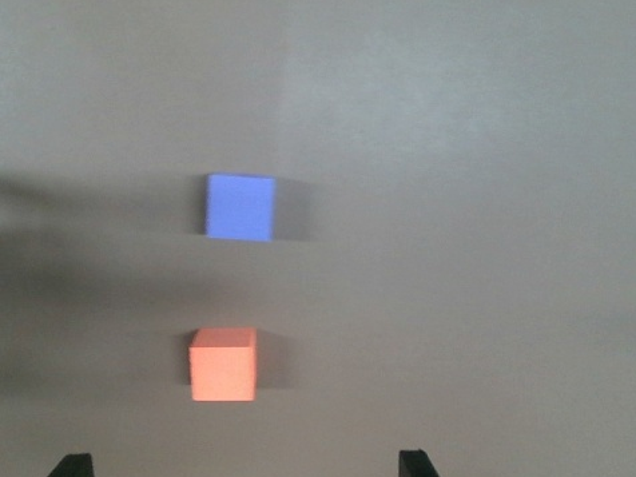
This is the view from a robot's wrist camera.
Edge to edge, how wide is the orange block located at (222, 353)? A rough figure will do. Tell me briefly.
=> roughly 7 cm
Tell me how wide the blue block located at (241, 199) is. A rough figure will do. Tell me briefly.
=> About 6 cm across.
